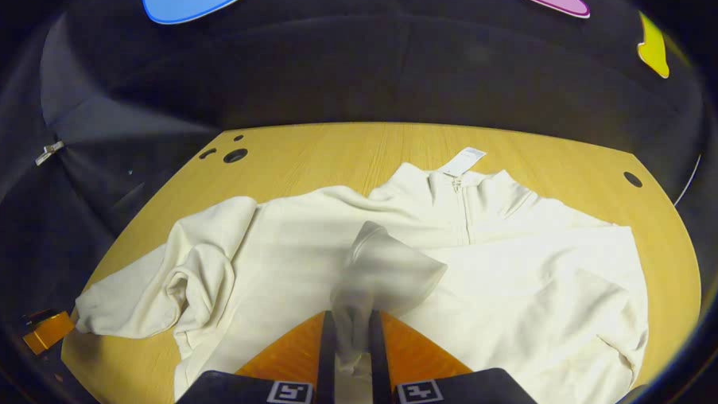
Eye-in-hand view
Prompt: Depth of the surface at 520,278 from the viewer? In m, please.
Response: 0.214 m

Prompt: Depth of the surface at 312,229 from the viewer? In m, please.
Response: 0.307 m

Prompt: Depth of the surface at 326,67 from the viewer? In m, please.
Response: 0.397 m

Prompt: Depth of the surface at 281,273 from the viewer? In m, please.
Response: 0.259 m

